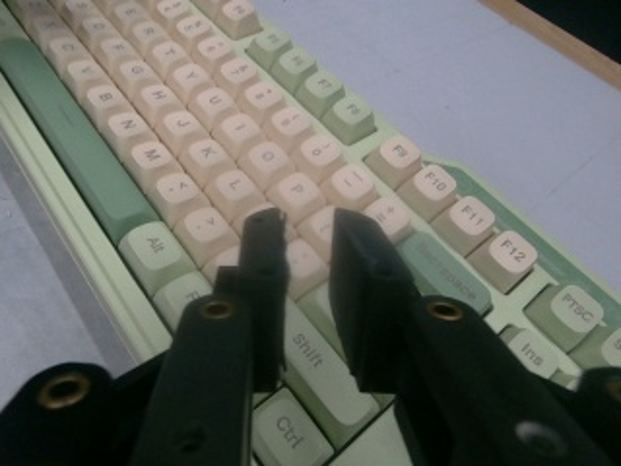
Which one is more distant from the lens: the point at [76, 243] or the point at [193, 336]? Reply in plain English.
Farther: the point at [76, 243]

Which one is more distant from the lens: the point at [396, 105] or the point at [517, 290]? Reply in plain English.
Farther: the point at [396, 105]

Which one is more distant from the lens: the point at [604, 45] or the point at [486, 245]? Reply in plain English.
Farther: the point at [604, 45]

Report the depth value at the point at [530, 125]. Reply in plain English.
28.1 centimeters, roughly.

